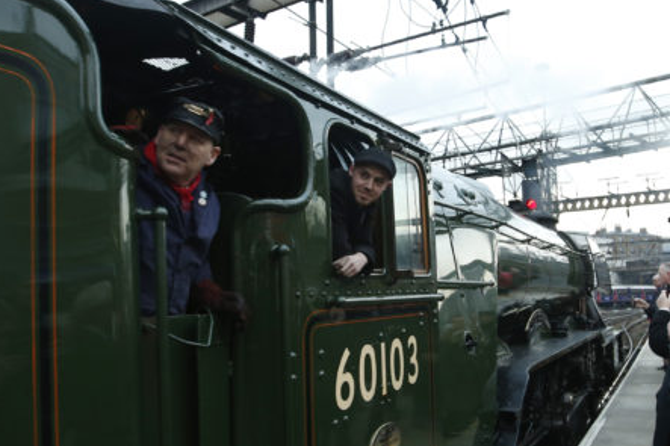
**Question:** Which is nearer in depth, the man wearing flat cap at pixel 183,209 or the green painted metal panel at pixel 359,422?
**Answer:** the man wearing flat cap

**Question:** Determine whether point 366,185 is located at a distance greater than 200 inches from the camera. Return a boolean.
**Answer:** false

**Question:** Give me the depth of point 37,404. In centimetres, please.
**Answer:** 193.5 centimetres

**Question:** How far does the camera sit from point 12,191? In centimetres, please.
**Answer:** 191.9 centimetres

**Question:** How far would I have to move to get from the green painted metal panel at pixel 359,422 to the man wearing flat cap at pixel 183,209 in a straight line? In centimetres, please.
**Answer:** 128.8 centimetres

